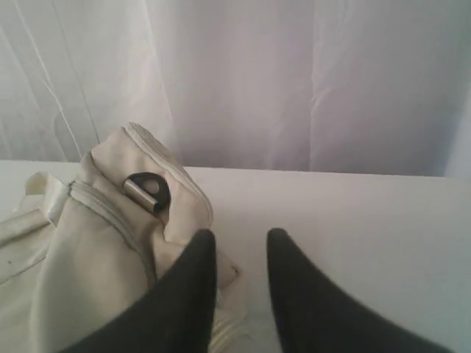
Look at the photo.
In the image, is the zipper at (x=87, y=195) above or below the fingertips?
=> In the image, the zipper at (x=87, y=195) is above the fingertips.
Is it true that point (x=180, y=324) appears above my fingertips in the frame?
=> No.
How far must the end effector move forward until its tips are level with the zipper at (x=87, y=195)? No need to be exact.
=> About 18cm, forward only.
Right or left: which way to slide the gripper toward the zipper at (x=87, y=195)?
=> Left, as far as I can tell.
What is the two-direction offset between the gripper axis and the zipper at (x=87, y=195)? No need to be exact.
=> Move the gripper 13cm left and 6cm down.
